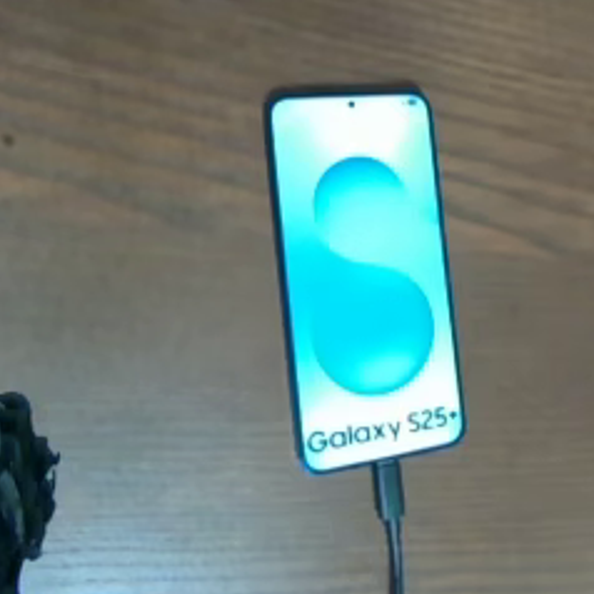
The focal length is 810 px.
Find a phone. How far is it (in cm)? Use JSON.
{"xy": [350, 150], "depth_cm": 34.7}
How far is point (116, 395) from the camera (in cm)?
31.0
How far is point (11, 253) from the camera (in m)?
0.300
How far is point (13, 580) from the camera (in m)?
0.096
